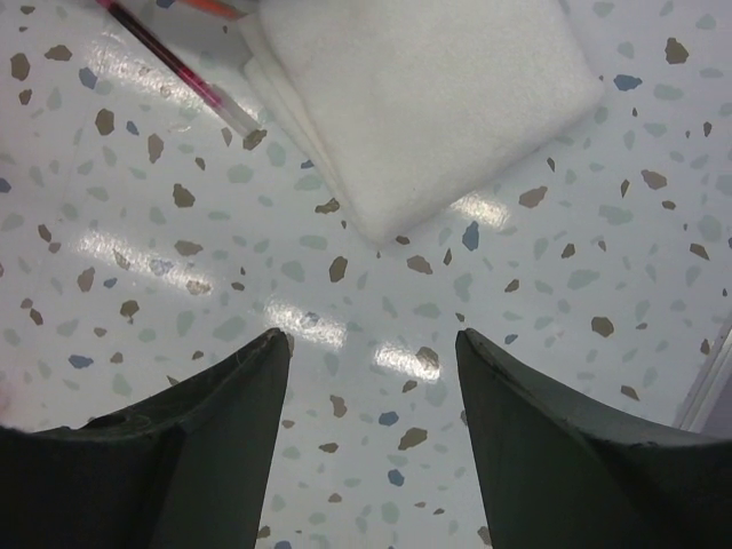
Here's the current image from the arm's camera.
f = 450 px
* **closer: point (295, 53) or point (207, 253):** point (295, 53)
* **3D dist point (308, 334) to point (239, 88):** 19 cm
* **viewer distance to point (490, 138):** 29 cm
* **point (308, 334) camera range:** 35 cm
